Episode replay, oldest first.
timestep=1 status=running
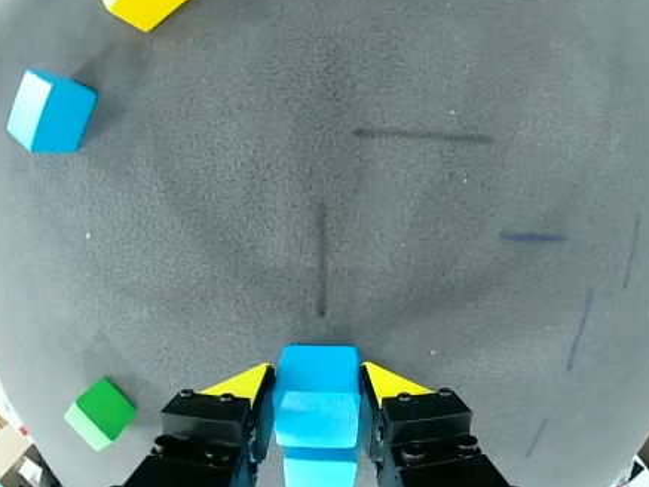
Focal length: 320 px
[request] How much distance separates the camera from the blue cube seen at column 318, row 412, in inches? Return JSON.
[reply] {"value_in": 3.7}
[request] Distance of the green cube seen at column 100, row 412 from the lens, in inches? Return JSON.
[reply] {"value_in": 4.6}
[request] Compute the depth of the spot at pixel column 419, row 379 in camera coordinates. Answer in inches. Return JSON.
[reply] {"value_in": 4.9}
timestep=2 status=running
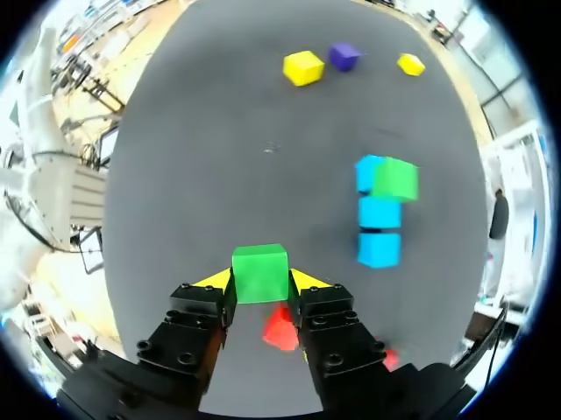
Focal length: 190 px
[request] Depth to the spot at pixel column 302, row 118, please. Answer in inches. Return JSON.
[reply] {"value_in": 7.2}
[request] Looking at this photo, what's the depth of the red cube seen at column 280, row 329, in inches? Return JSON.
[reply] {"value_in": 5.3}
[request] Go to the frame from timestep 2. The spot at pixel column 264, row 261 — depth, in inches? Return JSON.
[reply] {"value_in": 3.9}
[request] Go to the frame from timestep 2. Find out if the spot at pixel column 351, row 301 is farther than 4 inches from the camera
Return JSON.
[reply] {"value": false}
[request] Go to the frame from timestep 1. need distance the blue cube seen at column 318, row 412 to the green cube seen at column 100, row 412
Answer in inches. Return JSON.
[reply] {"value_in": 5.0}
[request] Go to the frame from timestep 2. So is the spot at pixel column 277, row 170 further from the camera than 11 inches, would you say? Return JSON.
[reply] {"value": false}
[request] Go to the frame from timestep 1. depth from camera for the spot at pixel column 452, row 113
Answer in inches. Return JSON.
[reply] {"value_in": 3.9}
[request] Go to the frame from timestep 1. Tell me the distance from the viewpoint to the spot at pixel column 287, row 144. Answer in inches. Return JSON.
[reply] {"value_in": 4.2}
